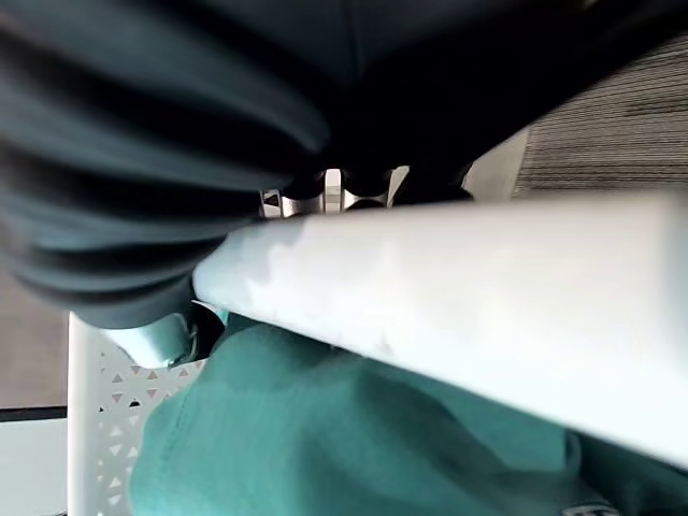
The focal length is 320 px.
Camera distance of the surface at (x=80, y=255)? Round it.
0.06 meters
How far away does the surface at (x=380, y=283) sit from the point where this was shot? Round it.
0.06 meters
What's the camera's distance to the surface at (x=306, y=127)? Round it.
0.05 meters
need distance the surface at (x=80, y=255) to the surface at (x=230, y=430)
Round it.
0.06 meters
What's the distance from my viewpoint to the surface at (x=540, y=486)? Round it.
0.07 meters
